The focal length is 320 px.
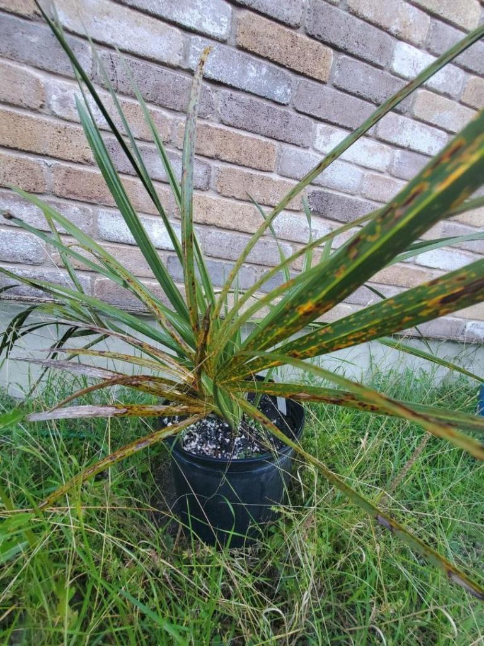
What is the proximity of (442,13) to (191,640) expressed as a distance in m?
1.63

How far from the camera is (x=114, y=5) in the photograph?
2.40 ft

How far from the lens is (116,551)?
549 mm

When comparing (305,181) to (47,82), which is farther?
(47,82)

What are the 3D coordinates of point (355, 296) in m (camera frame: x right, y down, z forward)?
(0.44, -0.10, 1.25)

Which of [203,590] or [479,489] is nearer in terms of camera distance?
[203,590]

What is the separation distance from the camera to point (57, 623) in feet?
1.29

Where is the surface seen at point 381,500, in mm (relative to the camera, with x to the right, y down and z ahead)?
(297, 377, 689)

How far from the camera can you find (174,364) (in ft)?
1.66

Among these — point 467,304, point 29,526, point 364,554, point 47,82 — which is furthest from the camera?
point 47,82

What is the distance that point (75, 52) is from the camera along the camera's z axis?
748 millimetres

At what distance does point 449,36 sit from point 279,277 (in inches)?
36.0

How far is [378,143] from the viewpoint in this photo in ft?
3.51

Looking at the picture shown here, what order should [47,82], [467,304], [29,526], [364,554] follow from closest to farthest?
[467,304], [29,526], [364,554], [47,82]

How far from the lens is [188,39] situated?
2.63 feet

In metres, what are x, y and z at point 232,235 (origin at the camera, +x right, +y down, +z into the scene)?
(-0.03, -0.28, 1.04)

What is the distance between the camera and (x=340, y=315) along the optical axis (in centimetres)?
125

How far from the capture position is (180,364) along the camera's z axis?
52 cm

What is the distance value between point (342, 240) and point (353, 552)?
3.03 ft

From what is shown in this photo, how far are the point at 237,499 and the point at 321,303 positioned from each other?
1.51 ft

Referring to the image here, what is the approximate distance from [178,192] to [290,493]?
67cm

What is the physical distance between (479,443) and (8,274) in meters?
0.62

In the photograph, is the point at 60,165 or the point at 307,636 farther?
the point at 60,165
